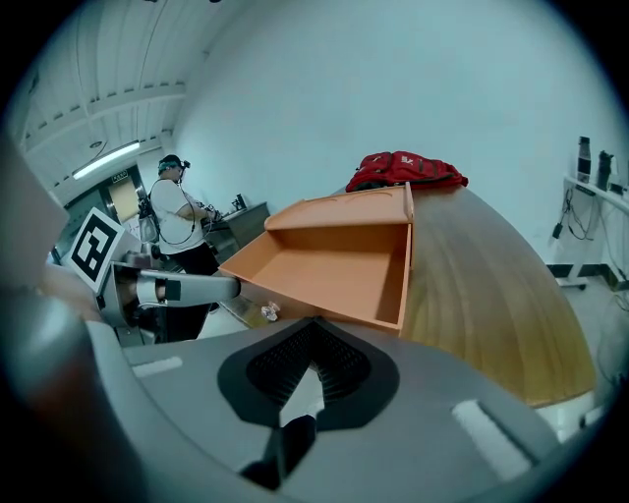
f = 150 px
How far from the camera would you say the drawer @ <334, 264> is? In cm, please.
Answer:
20.4 cm.
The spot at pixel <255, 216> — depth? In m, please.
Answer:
1.381 m.
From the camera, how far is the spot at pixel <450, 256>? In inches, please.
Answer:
6.3 in.
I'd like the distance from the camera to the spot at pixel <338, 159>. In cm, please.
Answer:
88.4 cm.
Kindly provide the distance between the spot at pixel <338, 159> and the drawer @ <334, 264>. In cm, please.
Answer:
92.3 cm.
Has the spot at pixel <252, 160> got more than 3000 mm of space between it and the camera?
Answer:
No.
